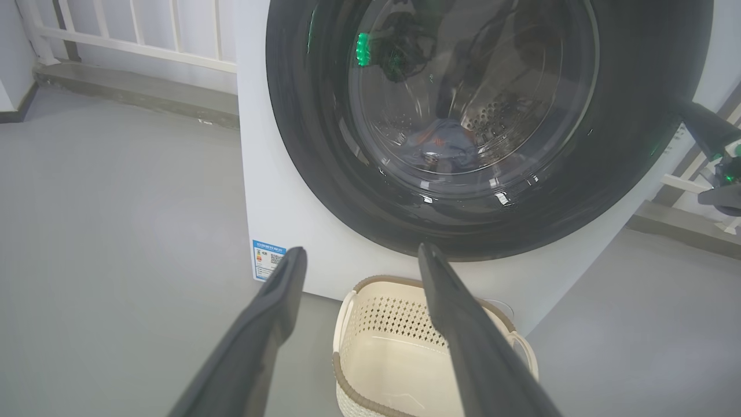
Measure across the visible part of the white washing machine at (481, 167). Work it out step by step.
Actual size ~ 61.4 cm
Endpoints: (244, 167), (673, 167)
Size in the image = 673 - 244 = 429 px
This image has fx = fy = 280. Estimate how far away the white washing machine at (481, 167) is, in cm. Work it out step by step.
Distance from the camera = focal length * actual size / size in the image = 280 * 61.4 / 429 = 40.1 cm
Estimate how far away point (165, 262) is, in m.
0.62
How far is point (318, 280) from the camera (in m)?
0.58
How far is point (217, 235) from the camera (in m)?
0.73
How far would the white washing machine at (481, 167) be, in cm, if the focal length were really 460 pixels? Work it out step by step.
Distance from the camera = focal length * actual size / size in the image = 460 * 61.4 / 429 = 65.8 cm
